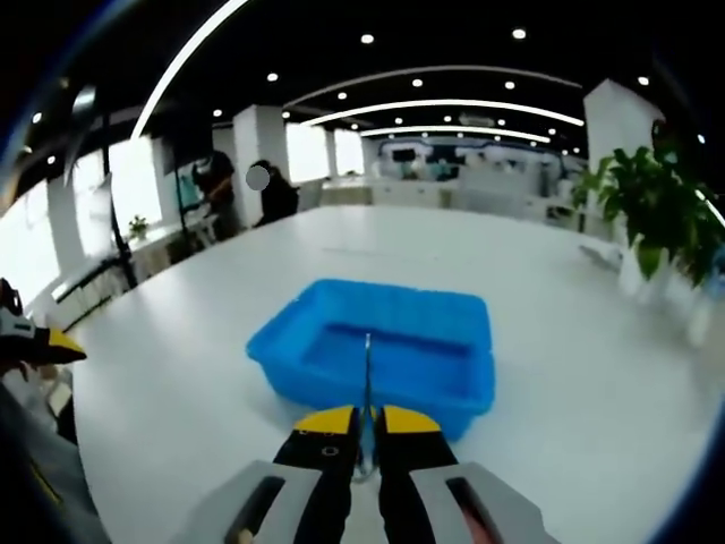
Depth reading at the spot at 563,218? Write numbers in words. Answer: Nine feet
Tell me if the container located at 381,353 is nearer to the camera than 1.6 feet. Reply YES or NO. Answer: YES
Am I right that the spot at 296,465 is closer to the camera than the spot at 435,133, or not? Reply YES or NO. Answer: YES
